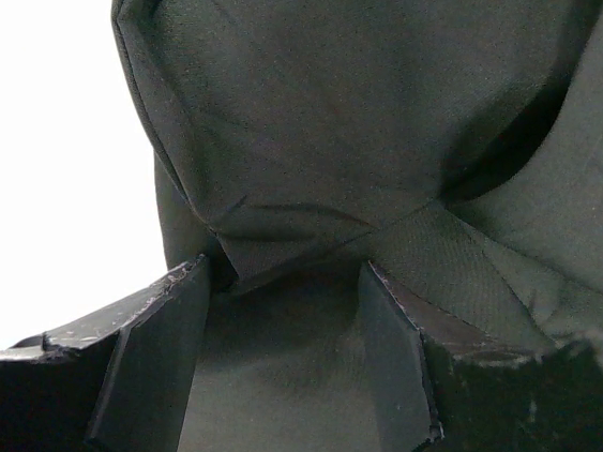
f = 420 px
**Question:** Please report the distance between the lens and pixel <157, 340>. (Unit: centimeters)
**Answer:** 9.6 cm.

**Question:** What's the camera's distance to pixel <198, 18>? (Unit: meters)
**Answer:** 0.117 m.

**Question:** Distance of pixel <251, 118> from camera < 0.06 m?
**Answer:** No.

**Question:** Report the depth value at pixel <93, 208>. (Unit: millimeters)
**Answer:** 145 mm.

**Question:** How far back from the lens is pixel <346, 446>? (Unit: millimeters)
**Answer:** 169 mm.

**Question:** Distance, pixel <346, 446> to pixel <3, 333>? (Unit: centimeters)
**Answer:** 13.9 cm.

